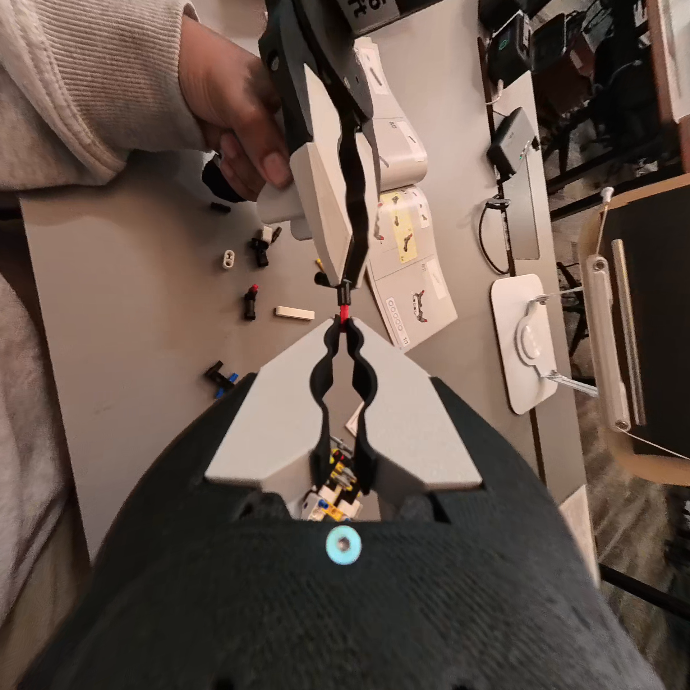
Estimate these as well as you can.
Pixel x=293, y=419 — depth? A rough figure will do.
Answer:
3 in.
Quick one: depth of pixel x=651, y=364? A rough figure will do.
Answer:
13 in.
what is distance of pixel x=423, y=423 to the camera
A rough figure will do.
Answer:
3 in.
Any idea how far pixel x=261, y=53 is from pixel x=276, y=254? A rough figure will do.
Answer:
6 in.
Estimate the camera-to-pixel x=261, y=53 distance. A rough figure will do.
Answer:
5 in.
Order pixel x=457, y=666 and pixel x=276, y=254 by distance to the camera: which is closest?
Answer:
Pixel x=457, y=666.
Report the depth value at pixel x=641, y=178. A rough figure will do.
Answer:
56 in.
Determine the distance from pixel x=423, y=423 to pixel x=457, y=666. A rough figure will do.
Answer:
2 in.
